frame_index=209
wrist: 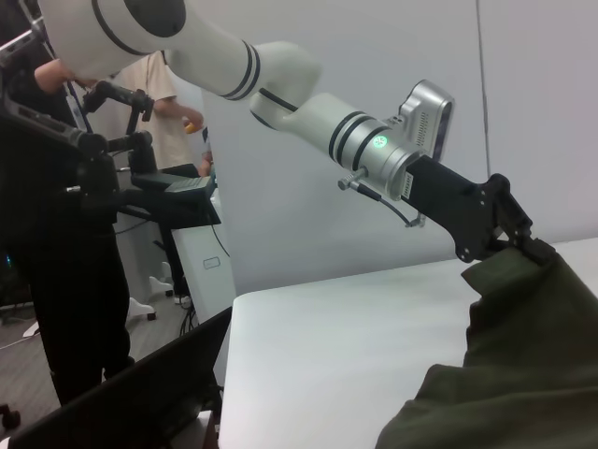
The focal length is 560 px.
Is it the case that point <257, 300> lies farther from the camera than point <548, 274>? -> yes
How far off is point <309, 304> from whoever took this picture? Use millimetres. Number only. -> 754
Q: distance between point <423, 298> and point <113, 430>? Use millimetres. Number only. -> 417
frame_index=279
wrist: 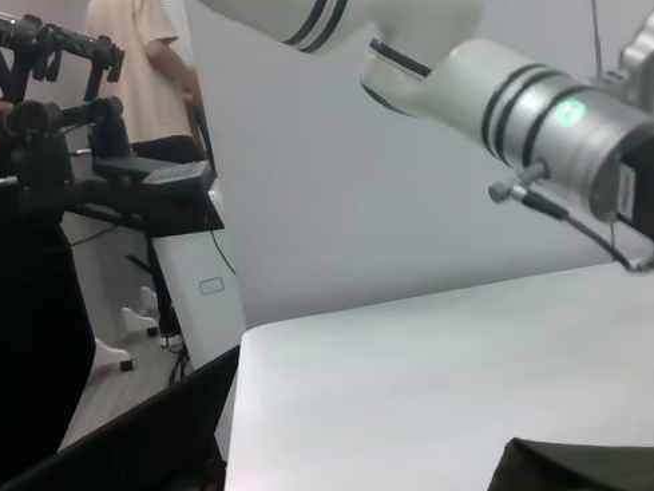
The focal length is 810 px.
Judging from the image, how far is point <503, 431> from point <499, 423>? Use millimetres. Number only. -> 14
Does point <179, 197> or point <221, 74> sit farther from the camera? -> point <179, 197>
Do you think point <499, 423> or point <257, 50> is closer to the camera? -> point <499, 423>
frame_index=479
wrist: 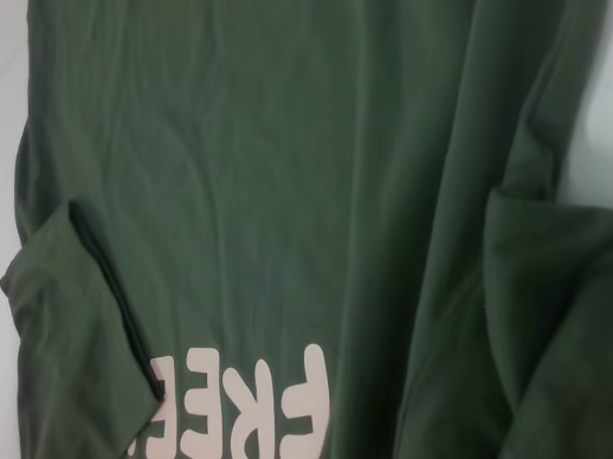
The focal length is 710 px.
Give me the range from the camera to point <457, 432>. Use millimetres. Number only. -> 223
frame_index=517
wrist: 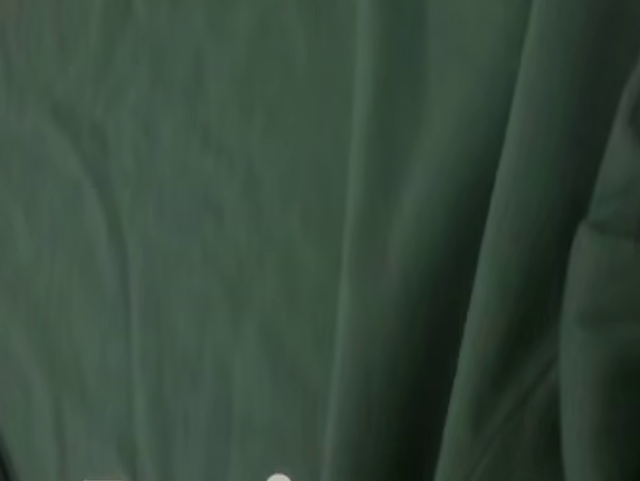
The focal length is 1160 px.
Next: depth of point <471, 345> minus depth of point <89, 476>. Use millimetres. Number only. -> -121
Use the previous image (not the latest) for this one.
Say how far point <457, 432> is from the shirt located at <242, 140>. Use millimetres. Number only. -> 184
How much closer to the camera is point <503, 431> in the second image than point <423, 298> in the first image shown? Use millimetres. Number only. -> 194
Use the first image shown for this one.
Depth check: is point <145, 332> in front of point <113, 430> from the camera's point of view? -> no
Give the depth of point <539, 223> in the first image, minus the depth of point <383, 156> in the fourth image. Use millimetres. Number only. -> 597
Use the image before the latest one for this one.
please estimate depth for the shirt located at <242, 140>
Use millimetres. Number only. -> 351
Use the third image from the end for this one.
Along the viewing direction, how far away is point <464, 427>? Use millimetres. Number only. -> 529
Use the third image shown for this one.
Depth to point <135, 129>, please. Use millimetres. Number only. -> 440
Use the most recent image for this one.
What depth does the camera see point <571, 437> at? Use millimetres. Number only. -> 223
